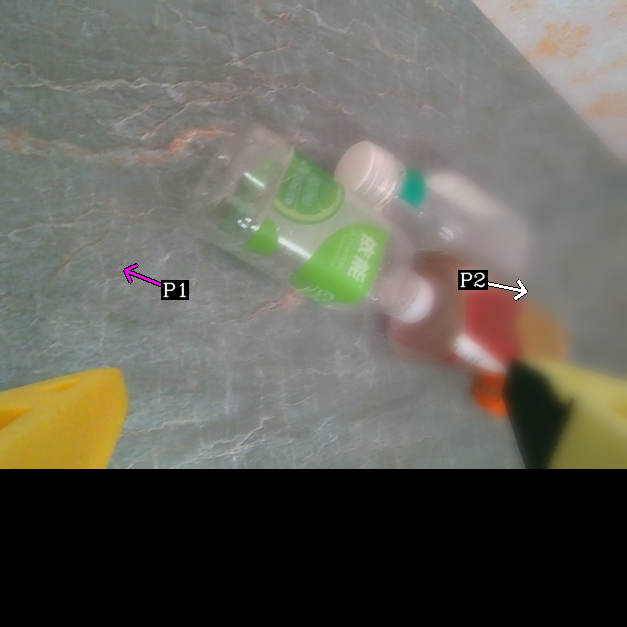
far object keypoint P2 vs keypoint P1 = Keypoint P2.
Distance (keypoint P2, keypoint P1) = 38.2 cm.
